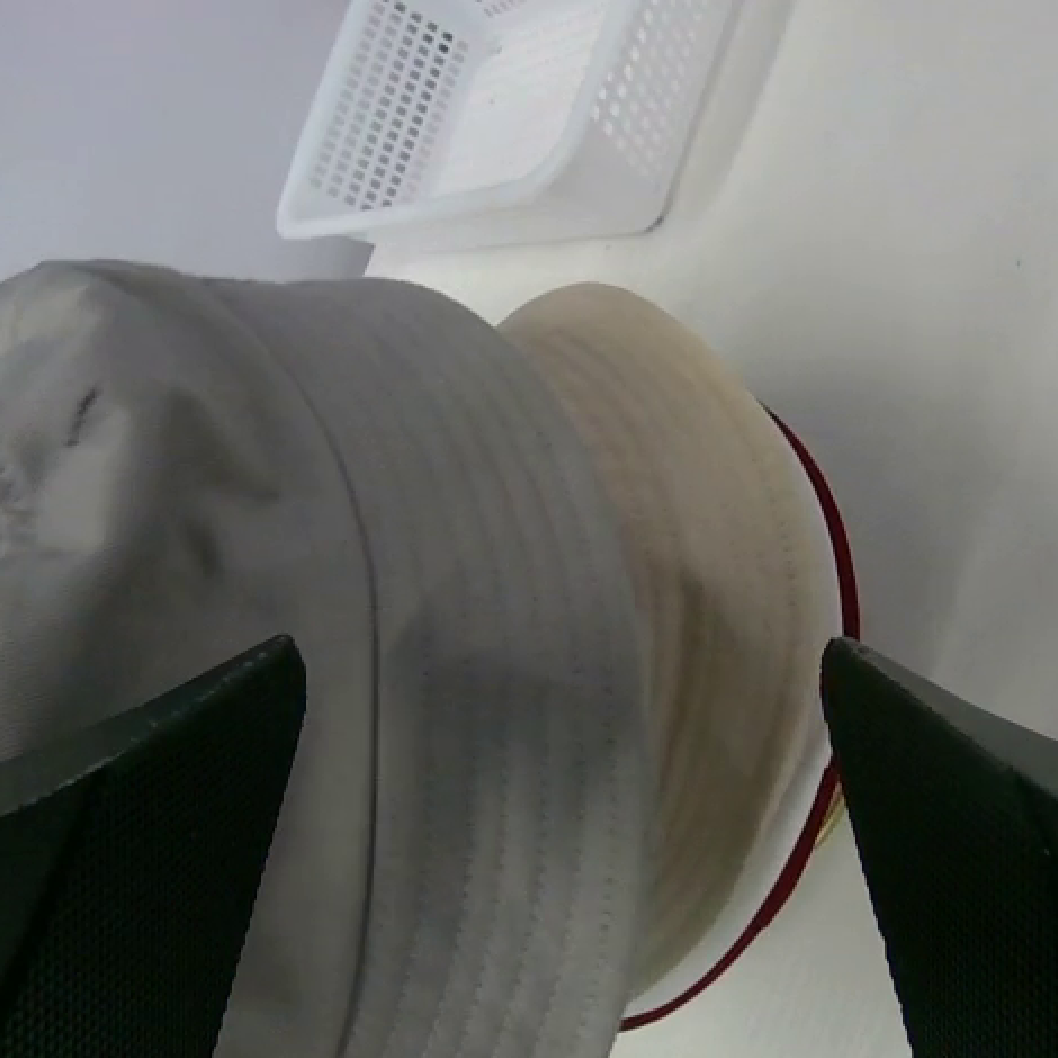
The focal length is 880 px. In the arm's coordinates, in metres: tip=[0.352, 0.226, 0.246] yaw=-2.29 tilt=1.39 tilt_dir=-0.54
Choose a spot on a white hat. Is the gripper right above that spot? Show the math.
White hat: pixel (165, 471)
Where the gripper would land: (1037, 789)
Error right in the picture ~ -0.047 m
Error up in the picture ~ 0.031 m
Picture right, in the arm's axes = (cos(yaw), sin(yaw)) = (cos(-2.29), sin(-2.29)) = (-0.659, -0.752)
Picture up, in the arm's axes = (-sin(yaw), cos(yaw)) = (0.752, -0.659)
Move = error right * picture right + error up * picture up = -0.047 * (-0.659, -0.752) + 0.031 * (0.752, -0.659) = (0.054, 0.015) m
Goal = tip + move = (0.352, 0.226) + (0.054, 0.015) = (0.406, 0.241) m
Length of the move = sqrt(0.054**2 + 0.015**2) = 0.056 m
Lined up (within 0.02 m)? 0.056 >= 0.02, so no
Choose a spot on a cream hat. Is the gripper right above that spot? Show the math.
Cream hat: pixel (730, 530)
Where the gripper would land: (1037, 789)
Error right in the picture ~ -0.008 m
Error up in the picture ~ 0.047 m
Picture right, in the arm's axes = (cos(yaw), sin(yaw)) = (cos(-2.29), sin(-2.29)) = (-0.659, -0.752)
Picture up, in the arm's axes = (-sin(yaw), cos(yaw)) = (0.752, -0.659)
Move = error right * picture right + error up * picture up = -0.008 * (-0.659, -0.752) + 0.047 * (0.752, -0.659) = (0.041, -0.025) m
Goal = tip + move = (0.352, 0.226) + (0.041, -0.025) = (0.393, 0.201) m
Length of the move = sqrt(0.041**2 + (-0.025)**2) = 0.048 m
Lined up (within 0.02 m)? 0.048 >= 0.02, so no
